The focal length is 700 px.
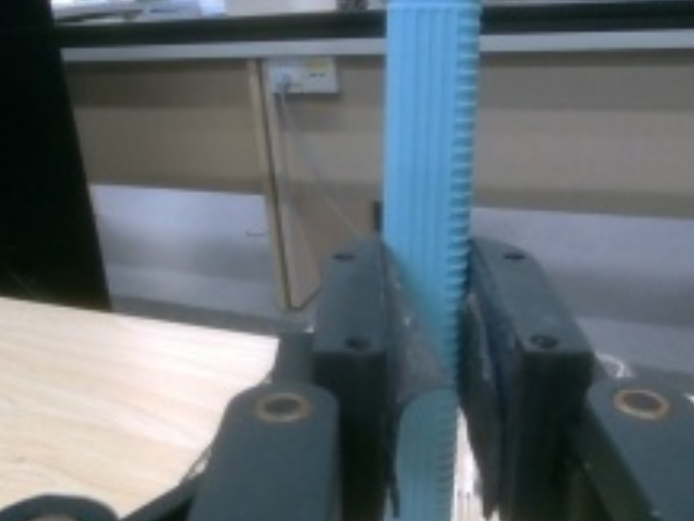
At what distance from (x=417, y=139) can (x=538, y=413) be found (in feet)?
0.106

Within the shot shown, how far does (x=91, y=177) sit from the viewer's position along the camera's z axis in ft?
6.169

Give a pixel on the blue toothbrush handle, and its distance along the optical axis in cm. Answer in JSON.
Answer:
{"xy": [430, 186], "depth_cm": 7.9}

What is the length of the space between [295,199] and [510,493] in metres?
1.657

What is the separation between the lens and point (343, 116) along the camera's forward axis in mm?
1568

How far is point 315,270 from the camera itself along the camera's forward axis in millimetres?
1797

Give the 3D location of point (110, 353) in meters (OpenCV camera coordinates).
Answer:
(-0.160, 0.063, 0.476)

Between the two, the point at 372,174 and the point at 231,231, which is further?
the point at 231,231

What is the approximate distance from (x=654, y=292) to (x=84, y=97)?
61.24 inches

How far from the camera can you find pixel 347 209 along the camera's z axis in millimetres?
1682

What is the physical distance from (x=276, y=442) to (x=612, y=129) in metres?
1.407

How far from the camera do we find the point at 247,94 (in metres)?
1.609

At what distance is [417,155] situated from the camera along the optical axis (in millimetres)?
78

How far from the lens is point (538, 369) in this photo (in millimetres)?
70

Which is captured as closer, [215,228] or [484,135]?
[484,135]

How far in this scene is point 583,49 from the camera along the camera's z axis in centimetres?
129.0

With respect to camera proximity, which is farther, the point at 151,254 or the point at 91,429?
the point at 151,254

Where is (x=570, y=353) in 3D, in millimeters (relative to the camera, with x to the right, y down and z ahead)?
(23, 9, 70)
